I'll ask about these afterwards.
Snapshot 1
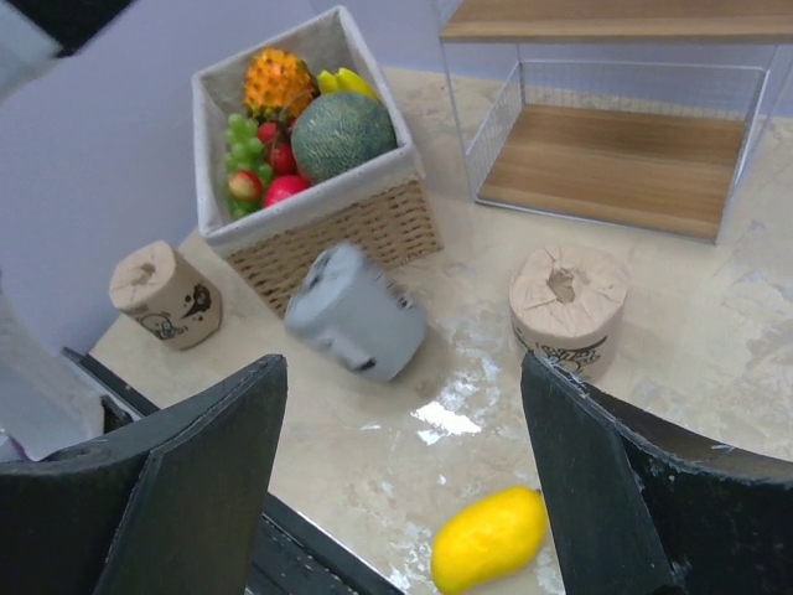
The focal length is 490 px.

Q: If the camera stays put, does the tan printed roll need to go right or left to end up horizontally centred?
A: right
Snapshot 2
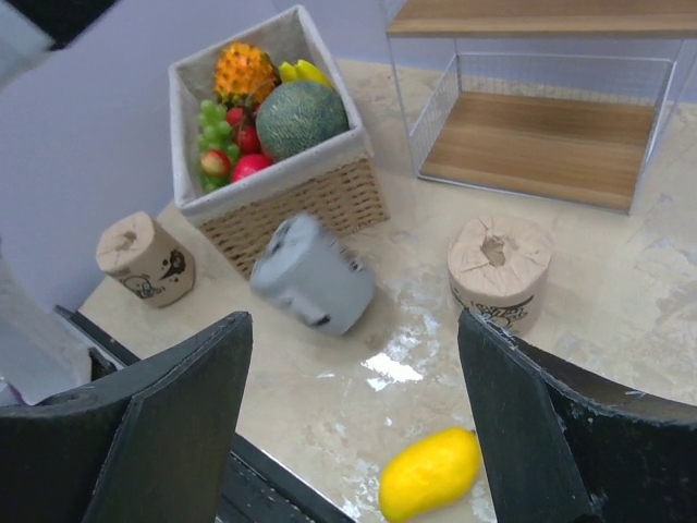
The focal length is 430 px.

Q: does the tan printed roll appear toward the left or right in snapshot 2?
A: left
